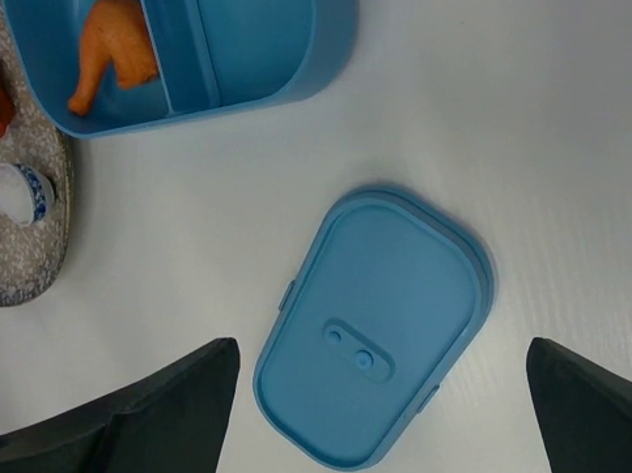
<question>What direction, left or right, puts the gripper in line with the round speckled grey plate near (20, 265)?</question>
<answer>Left.</answer>
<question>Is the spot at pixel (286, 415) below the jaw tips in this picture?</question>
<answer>Yes.</answer>
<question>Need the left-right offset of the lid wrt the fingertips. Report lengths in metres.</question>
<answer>Right 0.003 m.</answer>
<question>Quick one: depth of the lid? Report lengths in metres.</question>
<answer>0.275 m.</answer>
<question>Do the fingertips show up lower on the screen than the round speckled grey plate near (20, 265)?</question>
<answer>Yes.</answer>
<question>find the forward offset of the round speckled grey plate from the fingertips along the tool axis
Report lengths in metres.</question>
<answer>0.186 m.</answer>
